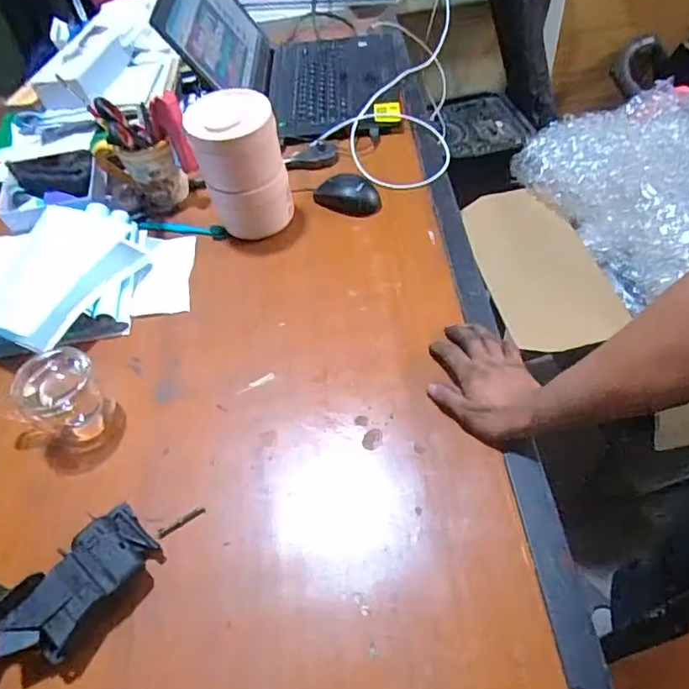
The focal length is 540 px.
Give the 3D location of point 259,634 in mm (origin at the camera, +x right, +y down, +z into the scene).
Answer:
(-77, 265, 495)

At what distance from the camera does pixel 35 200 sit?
91.3 centimetres

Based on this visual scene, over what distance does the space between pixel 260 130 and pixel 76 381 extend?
37.9 cm

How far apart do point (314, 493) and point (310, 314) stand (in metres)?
0.253

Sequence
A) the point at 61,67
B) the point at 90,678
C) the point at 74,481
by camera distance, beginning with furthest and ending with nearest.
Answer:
the point at 61,67 → the point at 74,481 → the point at 90,678

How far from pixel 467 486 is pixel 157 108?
68.4 cm

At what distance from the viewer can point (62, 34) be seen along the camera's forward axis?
48.30 inches

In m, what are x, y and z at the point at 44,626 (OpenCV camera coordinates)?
(-0.267, 0.252, 0.495)

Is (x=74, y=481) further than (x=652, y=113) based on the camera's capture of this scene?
No

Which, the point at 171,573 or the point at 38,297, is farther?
the point at 38,297

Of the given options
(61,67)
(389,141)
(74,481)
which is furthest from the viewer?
(61,67)

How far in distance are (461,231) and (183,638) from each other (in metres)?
0.618

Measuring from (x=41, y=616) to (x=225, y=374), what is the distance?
0.309 meters

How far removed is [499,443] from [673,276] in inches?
16.92

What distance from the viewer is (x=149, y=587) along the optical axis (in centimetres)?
53.8

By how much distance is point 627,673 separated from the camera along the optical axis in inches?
20.88

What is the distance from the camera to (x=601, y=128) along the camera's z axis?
0.962 meters

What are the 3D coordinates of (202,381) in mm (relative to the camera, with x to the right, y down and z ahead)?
(-177, 46, 694)

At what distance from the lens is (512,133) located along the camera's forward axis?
4.693 ft

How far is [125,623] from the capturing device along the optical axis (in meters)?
0.523

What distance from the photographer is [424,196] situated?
849 mm

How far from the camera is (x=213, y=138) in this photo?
721 millimetres

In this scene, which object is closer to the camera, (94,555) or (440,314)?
(94,555)
